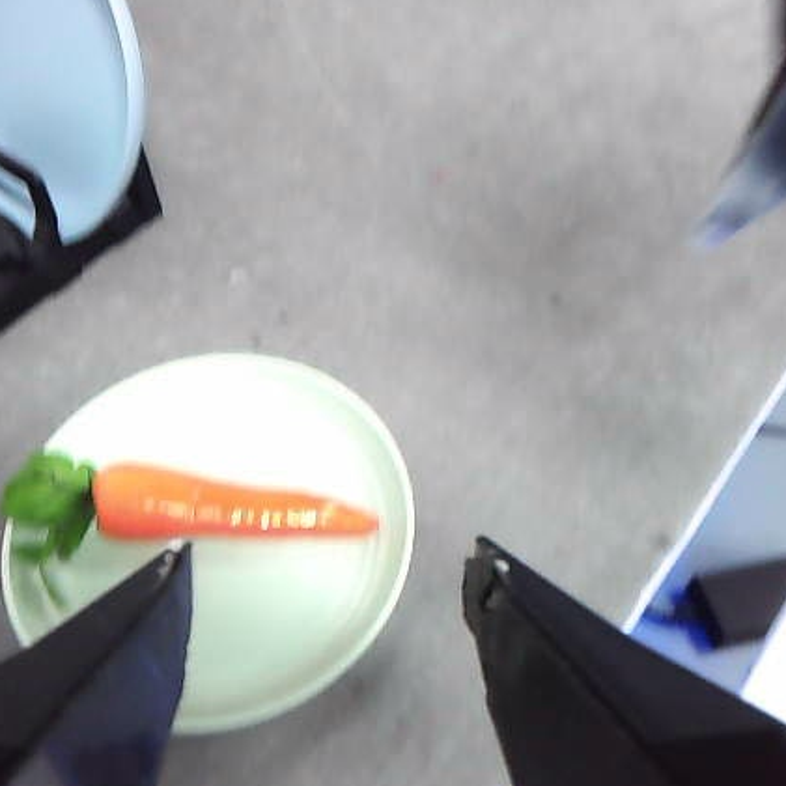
Input: Which half of the picture (left or right) would you mask so that the carrot stays visible?
Output: right
Input: Suppose a half-photo thumbnail must exclude the carrot. Which half, right or left, should it show?
Output: right
